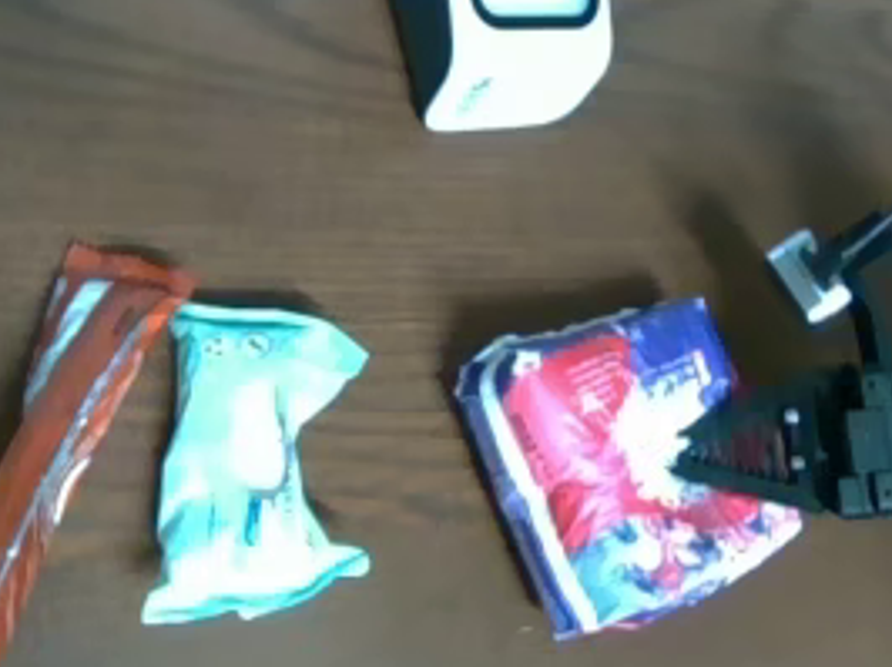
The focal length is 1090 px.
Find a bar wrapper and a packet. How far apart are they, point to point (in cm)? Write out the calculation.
Bar wrapper: at (581, 397), depth ≈ 45.6 cm
Packet: at (269, 360), depth ≈ 41.9 cm
Difference in the image plane ≈ 12.4 cm
Depth difference = 45.6 − 41.9 = 3.7 cm
Distance = √(difference in the image plane² + depth difference²) = √(12.4² + 3.7²) = 12.9 cm
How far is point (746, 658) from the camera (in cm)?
53.2
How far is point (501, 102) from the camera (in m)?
0.519
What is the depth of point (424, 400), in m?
0.490
